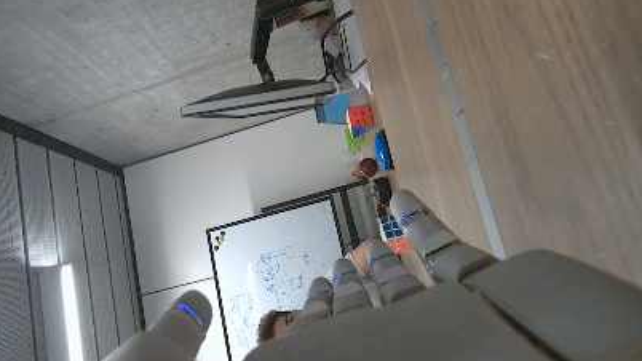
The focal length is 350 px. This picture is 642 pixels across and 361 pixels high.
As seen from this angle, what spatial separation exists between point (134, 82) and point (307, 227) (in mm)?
1126

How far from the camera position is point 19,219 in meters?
1.502

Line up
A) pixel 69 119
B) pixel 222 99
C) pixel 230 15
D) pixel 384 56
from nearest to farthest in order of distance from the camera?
pixel 384 56 → pixel 222 99 → pixel 230 15 → pixel 69 119

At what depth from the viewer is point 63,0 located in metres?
1.170

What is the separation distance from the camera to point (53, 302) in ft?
4.937

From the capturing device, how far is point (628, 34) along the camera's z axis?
0.429ft

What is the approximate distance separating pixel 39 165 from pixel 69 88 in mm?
479

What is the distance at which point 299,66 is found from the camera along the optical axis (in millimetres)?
2066

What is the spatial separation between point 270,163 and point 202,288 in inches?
35.55

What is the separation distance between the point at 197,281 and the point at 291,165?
965 mm

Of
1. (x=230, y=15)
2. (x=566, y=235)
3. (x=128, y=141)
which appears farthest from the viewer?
(x=128, y=141)

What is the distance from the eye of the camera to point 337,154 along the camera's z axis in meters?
2.398

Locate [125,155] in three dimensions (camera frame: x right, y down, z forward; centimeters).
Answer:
(-130.3, -15.2, 222.3)

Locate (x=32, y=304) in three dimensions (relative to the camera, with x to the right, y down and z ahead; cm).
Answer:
(-135.0, 52.8, 144.8)

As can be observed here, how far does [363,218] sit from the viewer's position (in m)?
2.140

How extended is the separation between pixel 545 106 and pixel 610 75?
1.52 inches

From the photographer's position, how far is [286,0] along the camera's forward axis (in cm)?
70.3

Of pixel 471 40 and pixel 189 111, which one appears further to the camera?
pixel 189 111

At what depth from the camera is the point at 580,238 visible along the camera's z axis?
0.562 ft

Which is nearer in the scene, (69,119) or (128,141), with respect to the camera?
(69,119)

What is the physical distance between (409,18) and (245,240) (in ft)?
5.987

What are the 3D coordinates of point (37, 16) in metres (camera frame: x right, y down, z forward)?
(-1.002, -0.531, 1.187)
